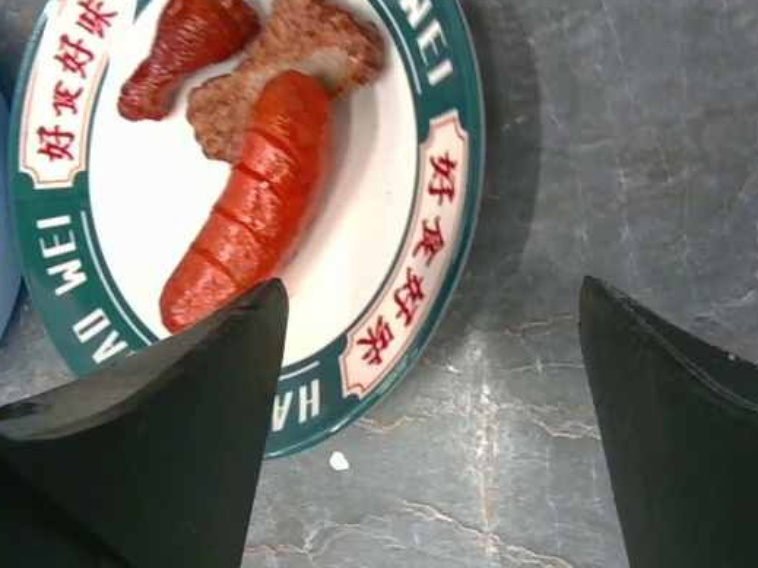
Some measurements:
Report the distance the green-rimmed plate seen at <444, 202> lies ahead of the fingertips along the gripper's heading. Answer in cm. Number only.
3.3

Estimate how far the green-rimmed plate seen at <444, 202> sits to the left or right of the gripper tips. Answer in cm. Number only. Positive means right.
0.3

